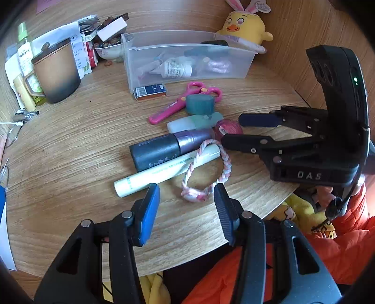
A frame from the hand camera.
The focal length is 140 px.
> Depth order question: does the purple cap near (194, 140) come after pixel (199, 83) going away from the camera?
No.
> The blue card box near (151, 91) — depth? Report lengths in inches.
7.9 in.
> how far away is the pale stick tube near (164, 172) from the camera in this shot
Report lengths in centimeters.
12.3 cm.
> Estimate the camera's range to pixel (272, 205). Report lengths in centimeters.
12.8 cm.
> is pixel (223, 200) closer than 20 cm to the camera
Yes.
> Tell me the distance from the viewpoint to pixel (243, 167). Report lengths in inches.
6.0 in.
